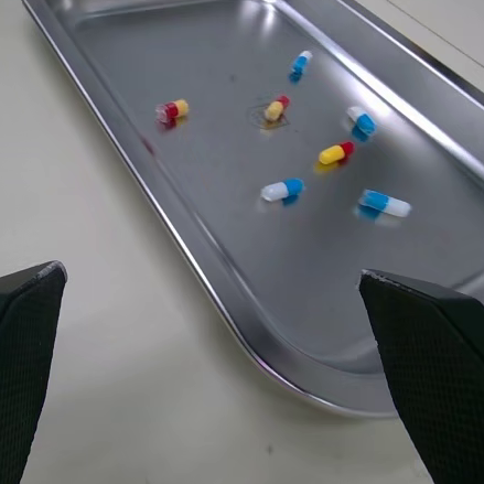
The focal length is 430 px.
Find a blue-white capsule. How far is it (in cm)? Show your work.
Pixel: (370, 199)
Endpoints: (362, 196), (409, 211)
Apparent size = √((409 − 362)² + (211 − 196)²) = 49 px
True size ≈ 2.4 cm
Distance = focal length × true size ÷ apparent size = 430 × 2.4 ÷ 49 = 21.1 cm
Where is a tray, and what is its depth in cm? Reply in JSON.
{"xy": [140, 46], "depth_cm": 26.4}
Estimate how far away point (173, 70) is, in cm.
25.5
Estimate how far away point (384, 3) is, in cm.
35.2
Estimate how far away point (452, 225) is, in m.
0.210
